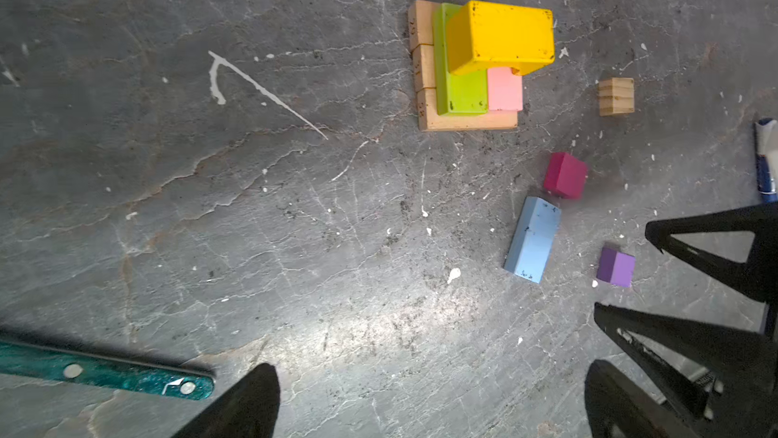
For the magenta cube at (567, 172), the width is 3.4 cm.
The width of the light blue block at (538, 221) is 3.2 cm.
From where the picture was taken, the magenta cube at (567, 172) is about 26.3 cm away.
In terms of distance to the camera, between the yellow block at (495, 35) and the light blue block at (538, 221) the larger belongs to the light blue block.
The longest side of the yellow block at (495, 35) is approximately 6.3 cm.
The actual distance between the magenta cube at (567, 172) and the yellow block at (495, 35) is close to 13.5 cm.
